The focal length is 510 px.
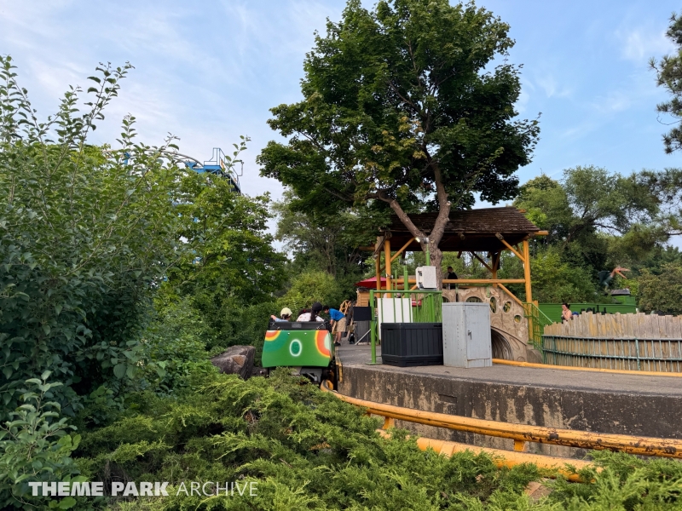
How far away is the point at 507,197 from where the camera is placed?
64.2ft

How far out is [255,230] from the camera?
2067 cm

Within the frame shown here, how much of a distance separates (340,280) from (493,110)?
25207mm

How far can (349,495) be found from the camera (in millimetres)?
2773

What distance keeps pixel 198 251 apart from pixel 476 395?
11.1 ft

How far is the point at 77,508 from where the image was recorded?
280 centimetres

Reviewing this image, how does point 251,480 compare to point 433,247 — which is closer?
point 251,480

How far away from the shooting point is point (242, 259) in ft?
61.8

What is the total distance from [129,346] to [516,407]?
3804 millimetres

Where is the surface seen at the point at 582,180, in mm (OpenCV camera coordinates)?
(20166, -6224, 42375)

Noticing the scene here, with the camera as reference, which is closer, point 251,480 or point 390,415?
point 251,480

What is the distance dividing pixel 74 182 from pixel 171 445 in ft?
6.65

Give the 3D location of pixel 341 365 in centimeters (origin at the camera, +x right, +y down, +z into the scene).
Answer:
(1, 175, 806)

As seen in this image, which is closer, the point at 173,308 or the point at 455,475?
the point at 455,475

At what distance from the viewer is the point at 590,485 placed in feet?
8.21

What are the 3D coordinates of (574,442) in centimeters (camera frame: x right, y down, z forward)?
(160, 128, 348)

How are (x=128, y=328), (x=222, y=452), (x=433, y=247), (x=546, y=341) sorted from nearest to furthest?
(x=222, y=452) → (x=128, y=328) → (x=546, y=341) → (x=433, y=247)

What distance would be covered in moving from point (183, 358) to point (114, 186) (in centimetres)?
631

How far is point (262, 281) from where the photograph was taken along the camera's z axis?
779 inches

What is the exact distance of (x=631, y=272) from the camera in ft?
189

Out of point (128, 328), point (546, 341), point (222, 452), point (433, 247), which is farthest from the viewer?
point (433, 247)

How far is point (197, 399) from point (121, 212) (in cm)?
160

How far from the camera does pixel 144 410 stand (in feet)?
15.4
